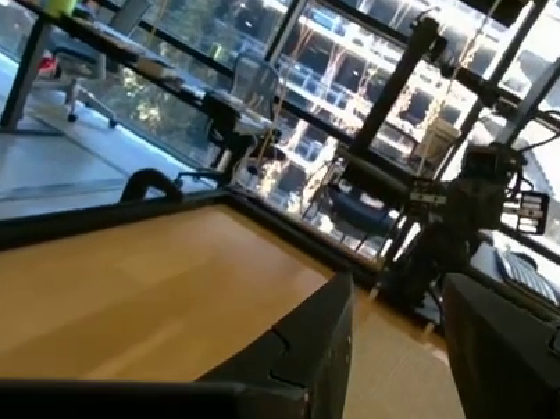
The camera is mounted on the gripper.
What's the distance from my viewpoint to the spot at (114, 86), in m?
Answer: I'd estimate 3.51 meters.
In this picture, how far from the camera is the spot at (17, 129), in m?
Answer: Roughly 2.90 meters from the viewpoint.
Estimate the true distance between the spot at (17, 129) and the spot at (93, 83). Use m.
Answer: About 0.82 meters apart.
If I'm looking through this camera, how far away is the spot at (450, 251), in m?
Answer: About 0.70 meters.
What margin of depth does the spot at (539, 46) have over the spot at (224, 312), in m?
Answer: Around 2.26 meters deeper.
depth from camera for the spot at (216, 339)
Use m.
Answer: Roughly 0.44 meters from the viewpoint.
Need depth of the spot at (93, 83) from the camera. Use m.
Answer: Close to 3.56 meters.
